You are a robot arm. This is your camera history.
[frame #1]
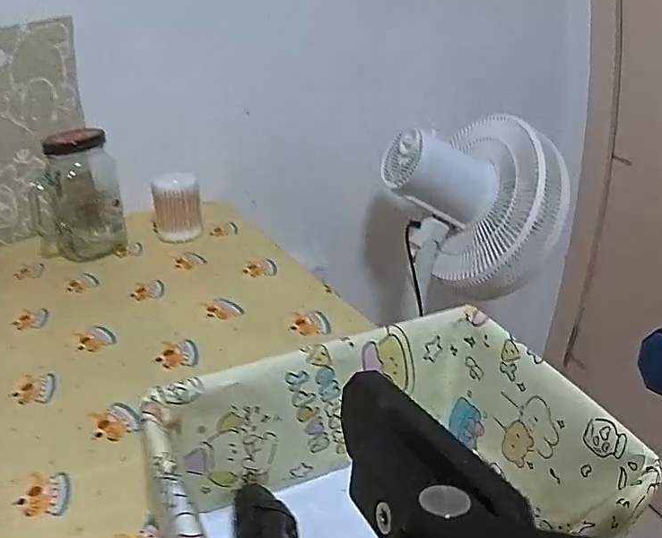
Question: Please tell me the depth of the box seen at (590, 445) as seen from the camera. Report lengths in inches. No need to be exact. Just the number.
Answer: 9

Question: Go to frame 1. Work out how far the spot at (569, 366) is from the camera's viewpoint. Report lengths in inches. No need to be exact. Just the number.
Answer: 53

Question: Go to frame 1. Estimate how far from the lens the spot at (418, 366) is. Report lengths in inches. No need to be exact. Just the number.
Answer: 12

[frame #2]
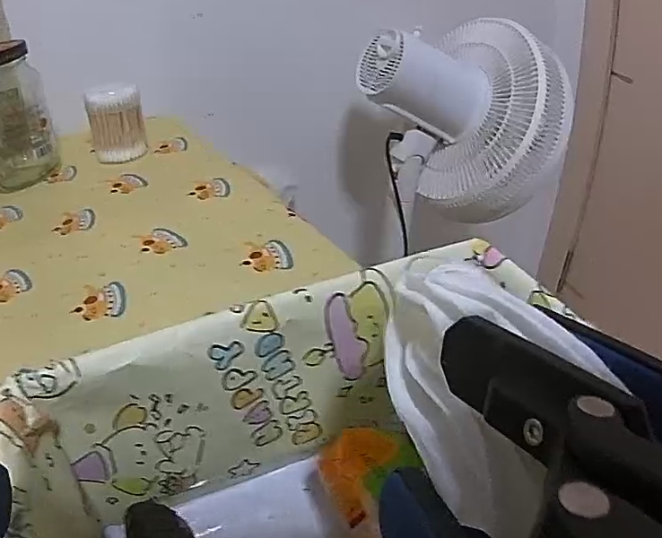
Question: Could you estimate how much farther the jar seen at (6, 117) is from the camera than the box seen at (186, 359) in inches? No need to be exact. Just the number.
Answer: 10

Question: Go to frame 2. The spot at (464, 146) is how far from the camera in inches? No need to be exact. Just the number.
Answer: 27

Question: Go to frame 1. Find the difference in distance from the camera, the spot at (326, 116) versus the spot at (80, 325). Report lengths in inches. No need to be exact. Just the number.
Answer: 14

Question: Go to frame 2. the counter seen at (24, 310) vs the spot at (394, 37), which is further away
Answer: spot at (394, 37)

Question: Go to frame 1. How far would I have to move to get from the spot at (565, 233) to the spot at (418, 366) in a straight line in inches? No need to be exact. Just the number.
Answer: 43

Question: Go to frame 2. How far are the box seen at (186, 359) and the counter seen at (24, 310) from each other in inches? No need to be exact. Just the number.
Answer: 9

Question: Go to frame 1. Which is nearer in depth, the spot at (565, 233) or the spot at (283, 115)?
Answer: spot at (283, 115)

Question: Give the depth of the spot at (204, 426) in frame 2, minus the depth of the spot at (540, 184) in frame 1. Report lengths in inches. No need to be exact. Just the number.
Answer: -21

